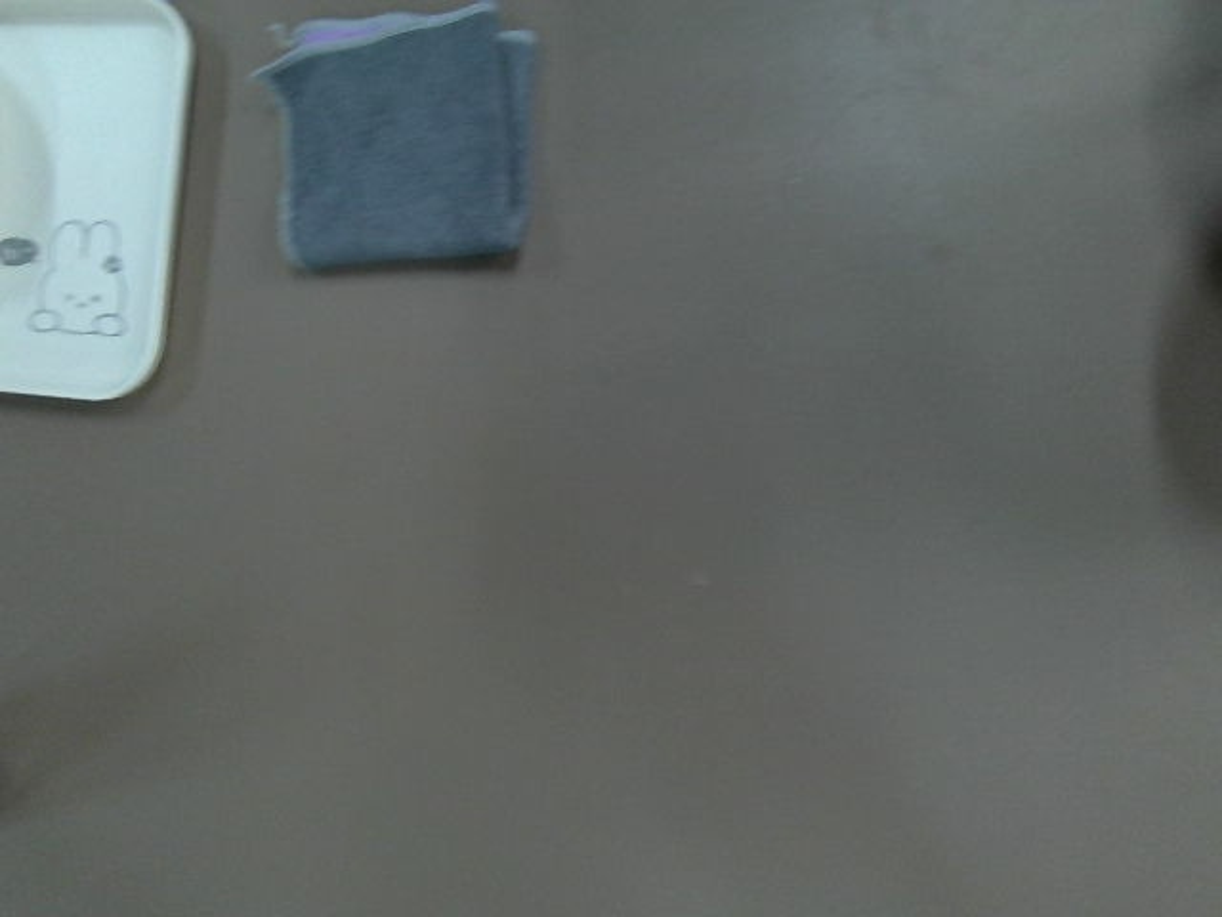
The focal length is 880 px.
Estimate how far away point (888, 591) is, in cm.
39.7
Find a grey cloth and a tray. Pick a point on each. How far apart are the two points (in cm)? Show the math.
Grey cloth: pixel (405, 106), depth ~ 44.6 cm
Tray: pixel (96, 71), depth ~ 48.9 cm
Difference across the image ~ 18.6 cm
Depth difference = 48.9 - 44.6 = 4.3 cm
Distance = sqrt(difference across the image**2 + depth difference**2) = sqrt(18.6**2 + 4.3**2) = 19.1 cm
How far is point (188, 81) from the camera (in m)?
0.477
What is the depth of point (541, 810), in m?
0.421
